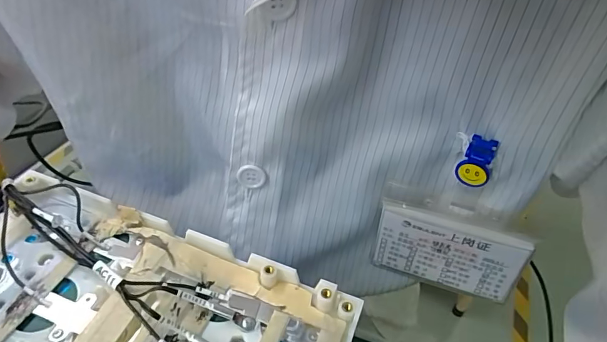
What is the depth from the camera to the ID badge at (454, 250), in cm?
27.4
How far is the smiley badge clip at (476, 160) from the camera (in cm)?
22.8
